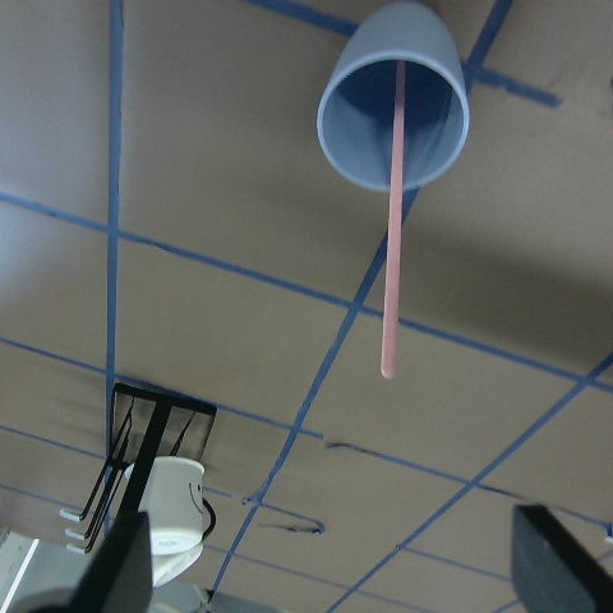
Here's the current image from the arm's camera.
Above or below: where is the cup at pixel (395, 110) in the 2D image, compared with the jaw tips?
In the 2D image, the cup at pixel (395, 110) is above the jaw tips.
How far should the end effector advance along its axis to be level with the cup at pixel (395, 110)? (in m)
The cup at pixel (395, 110): 0.201 meters.
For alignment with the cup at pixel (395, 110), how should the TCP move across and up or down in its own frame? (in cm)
Shift 5.2 centimeters to the right and 15.0 centimeters up.
